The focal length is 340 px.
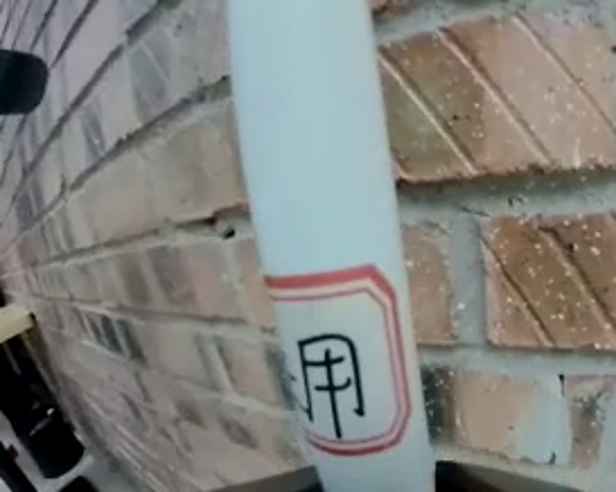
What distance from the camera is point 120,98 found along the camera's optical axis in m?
0.219

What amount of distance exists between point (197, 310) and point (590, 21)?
0.791 feet

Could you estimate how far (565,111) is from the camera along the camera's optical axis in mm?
77

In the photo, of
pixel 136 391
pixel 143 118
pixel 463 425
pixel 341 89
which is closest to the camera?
pixel 341 89

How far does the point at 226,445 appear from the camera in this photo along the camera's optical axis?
28.0cm

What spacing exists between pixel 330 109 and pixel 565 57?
0.075 metres

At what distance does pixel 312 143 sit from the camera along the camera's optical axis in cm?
5.4

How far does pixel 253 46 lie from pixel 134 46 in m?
0.194

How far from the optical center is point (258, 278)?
178 millimetres

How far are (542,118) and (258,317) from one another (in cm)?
16.1

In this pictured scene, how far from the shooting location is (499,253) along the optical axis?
99 mm

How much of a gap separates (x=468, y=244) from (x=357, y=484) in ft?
0.269

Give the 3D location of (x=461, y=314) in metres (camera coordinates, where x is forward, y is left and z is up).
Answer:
(0.113, -0.055, -0.025)

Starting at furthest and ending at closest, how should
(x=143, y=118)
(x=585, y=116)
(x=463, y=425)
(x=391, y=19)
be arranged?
(x=143, y=118) → (x=463, y=425) → (x=391, y=19) → (x=585, y=116)

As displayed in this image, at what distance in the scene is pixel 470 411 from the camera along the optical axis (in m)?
0.121

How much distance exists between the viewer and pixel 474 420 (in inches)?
4.76

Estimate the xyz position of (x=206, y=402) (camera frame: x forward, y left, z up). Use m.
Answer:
(0.271, 0.089, -0.126)

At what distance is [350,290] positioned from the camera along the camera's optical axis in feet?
0.179

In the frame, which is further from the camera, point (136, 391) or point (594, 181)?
point (136, 391)

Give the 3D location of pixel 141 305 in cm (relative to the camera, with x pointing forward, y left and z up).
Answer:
(28.6, 14.2, -4.6)

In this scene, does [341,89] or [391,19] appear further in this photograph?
[391,19]

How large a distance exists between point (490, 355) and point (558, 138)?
8.0cm

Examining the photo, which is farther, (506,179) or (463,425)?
(463,425)
